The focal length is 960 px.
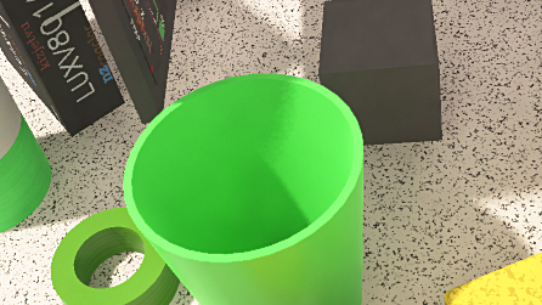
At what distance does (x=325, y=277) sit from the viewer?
334 mm

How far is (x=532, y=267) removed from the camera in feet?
1.14

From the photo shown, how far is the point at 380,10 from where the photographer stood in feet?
1.42

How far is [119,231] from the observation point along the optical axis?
0.42 meters

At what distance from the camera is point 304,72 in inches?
19.19

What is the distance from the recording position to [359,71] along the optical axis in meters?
0.41

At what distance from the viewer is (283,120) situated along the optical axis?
370 mm

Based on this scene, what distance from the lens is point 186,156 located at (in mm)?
370
